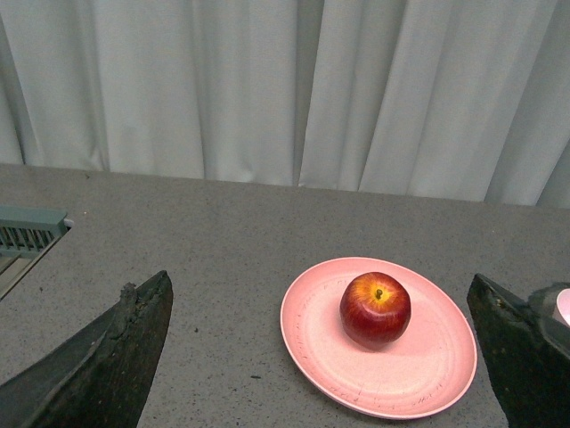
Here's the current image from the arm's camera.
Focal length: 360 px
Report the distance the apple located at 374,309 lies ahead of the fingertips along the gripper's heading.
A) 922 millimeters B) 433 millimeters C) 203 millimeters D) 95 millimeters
C) 203 millimeters

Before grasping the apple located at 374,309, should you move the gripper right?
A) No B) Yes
B) Yes

